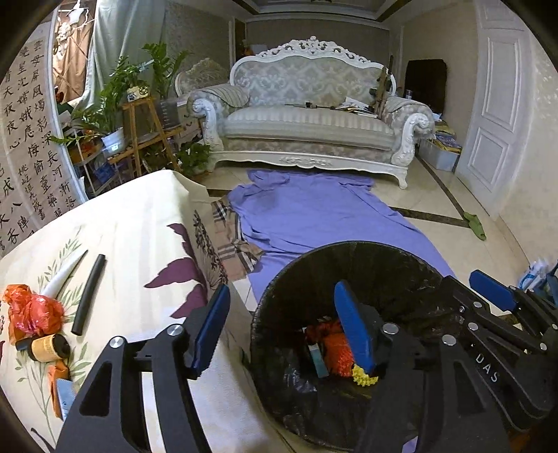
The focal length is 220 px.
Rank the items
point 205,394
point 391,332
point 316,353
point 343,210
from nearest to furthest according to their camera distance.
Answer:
1. point 391,332
2. point 205,394
3. point 316,353
4. point 343,210

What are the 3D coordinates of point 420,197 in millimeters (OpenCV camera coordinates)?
(1096, -297, 1427)

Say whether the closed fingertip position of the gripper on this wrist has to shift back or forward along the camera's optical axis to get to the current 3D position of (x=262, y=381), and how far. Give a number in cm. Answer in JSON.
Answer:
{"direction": "forward", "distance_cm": 3.4}

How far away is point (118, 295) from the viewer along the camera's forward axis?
147mm

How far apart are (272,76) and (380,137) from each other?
3.873ft

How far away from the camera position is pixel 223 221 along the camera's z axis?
3.922 ft

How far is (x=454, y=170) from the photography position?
1.873m

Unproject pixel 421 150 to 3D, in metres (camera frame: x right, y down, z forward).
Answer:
(1.736, -1.053, 2.107)

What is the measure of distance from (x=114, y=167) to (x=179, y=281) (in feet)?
5.267

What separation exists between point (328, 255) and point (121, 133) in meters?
1.334

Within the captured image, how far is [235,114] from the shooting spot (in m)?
1.399

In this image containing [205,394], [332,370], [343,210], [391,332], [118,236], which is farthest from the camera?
[343,210]

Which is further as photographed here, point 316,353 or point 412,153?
point 412,153

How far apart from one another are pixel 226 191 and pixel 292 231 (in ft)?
2.017

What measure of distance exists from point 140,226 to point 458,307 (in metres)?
0.319

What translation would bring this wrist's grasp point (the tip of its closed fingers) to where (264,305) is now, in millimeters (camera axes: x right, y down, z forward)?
(-19, 44, 96)

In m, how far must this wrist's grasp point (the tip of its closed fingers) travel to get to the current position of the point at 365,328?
0.064

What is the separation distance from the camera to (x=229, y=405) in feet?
0.312

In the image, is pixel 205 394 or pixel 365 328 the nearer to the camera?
pixel 365 328

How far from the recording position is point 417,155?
7.001ft

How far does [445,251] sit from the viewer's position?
1.003 m

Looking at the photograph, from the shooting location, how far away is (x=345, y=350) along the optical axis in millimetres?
289

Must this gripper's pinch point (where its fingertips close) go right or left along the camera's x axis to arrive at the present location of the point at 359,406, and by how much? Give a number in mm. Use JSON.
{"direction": "right", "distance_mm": 85}

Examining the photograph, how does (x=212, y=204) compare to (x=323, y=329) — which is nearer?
(x=323, y=329)

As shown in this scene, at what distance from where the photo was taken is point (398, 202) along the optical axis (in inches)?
53.36

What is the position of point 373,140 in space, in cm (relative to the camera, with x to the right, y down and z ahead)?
(63.7, -65.1, 129.5)

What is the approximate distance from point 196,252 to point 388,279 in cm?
28.1
